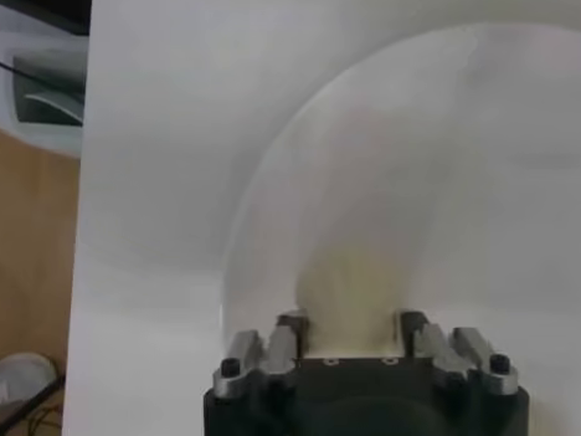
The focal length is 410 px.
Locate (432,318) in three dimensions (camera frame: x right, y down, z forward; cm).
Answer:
(8.3, 5.9, 23.0)

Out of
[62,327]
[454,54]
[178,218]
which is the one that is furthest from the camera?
[62,327]

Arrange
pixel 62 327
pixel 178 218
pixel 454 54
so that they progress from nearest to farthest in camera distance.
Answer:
pixel 454 54, pixel 178 218, pixel 62 327

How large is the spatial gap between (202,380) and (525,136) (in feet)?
0.79

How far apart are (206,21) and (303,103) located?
3.01 inches

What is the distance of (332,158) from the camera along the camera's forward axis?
0.23 meters

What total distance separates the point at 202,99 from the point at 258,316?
13.6 cm

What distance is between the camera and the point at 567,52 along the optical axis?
199 mm

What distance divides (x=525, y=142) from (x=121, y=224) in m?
0.24

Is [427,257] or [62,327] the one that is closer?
[427,257]

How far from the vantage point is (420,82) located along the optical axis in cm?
21.7

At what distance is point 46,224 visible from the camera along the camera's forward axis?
1068 millimetres

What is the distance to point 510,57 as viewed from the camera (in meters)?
0.20

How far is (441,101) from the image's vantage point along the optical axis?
0.22 meters

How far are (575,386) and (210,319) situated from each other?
0.22 metres

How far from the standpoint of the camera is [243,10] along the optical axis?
0.25 m

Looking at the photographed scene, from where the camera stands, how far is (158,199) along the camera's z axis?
25.9cm

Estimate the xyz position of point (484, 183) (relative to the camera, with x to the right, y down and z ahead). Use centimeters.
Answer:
(11.1, -2.0, 22.4)

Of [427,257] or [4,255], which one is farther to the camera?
[4,255]

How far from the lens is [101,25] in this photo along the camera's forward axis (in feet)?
0.86

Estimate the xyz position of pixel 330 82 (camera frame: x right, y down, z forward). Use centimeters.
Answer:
(2.4, -8.0, 24.2)

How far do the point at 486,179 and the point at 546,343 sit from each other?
0.10 metres

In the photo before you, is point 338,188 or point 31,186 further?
point 31,186
